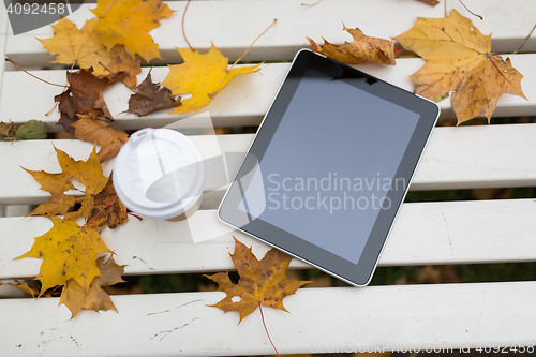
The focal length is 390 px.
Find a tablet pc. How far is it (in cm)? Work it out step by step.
Location: (329, 165)
Opposite edges: (288, 253), (372, 77)
Span in the image = sqrt((372 - 288)^2 + (253 - 77)^2) = 195 px
Physical span ≈ 23.7 cm
Distance from the camera = focal length * physical span / span in the image = 390 * 23.7 / 195 = 47.4 cm
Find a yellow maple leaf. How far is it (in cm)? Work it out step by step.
Location: (460, 65)
Opposite edges: (413, 27), (525, 98)
Span in the image = sqrt((525 - 413)^2 + (98 - 27)^2) = 133 px
Physical span ≈ 16.6 cm
Distance from the camera = focal length * physical span / span in the image = 390 * 16.6 / 133 = 48.7 cm
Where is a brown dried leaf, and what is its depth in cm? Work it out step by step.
Location: (359, 49)
Opposite edges: (311, 45), (400, 50)
Span in the image = sqrt((400 - 311)^2 + (50 - 45)^2) = 89 px
Physical span ≈ 11.0 cm
Distance from the camera = focal length * physical span / span in the image = 390 * 11.0 / 89 = 48.2 cm
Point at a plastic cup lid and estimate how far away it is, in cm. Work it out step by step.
Location: (159, 174)
Opposite edges: (115, 166), (205, 181)
Span in the image = sqrt((205 - 115)^2 + (181 - 166)^2) = 91 px
Physical span ≈ 9.4 cm
Distance from the camera = focal length * physical span / span in the image = 390 * 9.4 / 91 = 40.3 cm
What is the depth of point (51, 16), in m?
0.53
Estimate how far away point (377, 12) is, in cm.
52.5
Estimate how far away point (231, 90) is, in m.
0.51
